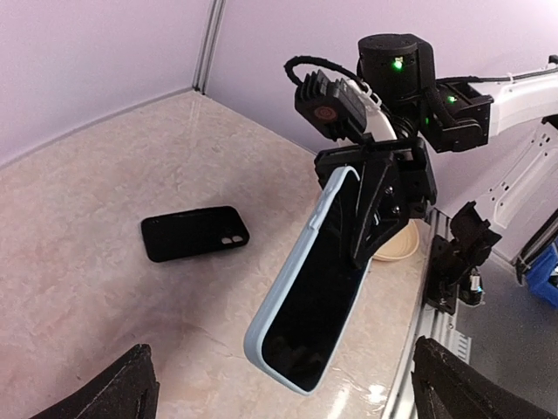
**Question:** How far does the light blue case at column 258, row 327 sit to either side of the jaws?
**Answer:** Left 1.2 centimeters

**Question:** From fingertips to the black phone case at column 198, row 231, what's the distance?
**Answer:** 36.3 centimeters

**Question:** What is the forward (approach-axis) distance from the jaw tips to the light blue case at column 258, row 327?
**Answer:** 4.1 centimeters

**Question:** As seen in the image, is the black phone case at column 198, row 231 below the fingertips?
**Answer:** No

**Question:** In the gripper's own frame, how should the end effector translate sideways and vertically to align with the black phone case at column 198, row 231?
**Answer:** Left 11.8 centimeters, down 13.3 centimeters

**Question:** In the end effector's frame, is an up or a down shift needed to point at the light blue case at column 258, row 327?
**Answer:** Down

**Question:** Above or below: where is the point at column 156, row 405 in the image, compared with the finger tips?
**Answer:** Below

